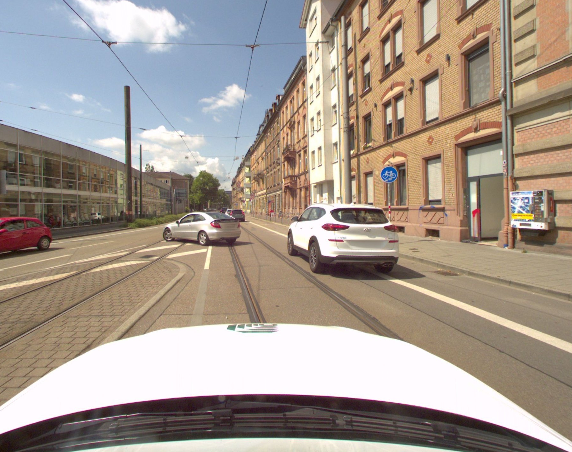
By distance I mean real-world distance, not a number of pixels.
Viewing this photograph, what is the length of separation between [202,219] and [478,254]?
9798 mm

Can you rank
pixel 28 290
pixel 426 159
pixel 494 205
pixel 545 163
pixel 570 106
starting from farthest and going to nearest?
1. pixel 426 159
2. pixel 494 205
3. pixel 545 163
4. pixel 570 106
5. pixel 28 290

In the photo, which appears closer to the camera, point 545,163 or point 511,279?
point 511,279

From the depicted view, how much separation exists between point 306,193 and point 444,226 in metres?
19.5

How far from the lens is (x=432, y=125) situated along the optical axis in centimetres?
1290

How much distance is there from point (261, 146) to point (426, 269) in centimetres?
5419

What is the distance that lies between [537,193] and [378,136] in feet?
30.1

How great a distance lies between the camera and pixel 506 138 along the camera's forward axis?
9.93m

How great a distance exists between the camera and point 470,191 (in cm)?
1187

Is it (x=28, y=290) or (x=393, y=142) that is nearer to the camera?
(x=28, y=290)

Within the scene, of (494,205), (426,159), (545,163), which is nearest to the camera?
(545,163)

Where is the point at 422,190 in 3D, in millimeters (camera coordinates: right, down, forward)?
(5678, -1524, 13882)

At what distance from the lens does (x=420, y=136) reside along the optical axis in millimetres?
13729

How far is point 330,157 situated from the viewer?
924 inches

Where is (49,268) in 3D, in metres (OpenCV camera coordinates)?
(-6.54, 1.16, 7.84)

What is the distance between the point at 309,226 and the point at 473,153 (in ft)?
24.2

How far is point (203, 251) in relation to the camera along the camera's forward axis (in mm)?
10935

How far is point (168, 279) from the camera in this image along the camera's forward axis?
6429mm

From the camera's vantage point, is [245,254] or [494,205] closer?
[245,254]

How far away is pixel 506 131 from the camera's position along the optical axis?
9.96 meters

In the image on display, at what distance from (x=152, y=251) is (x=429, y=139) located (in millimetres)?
11780

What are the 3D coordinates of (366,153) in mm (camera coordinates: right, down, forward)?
(4509, -4171, 18273)

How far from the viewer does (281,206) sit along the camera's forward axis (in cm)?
4189
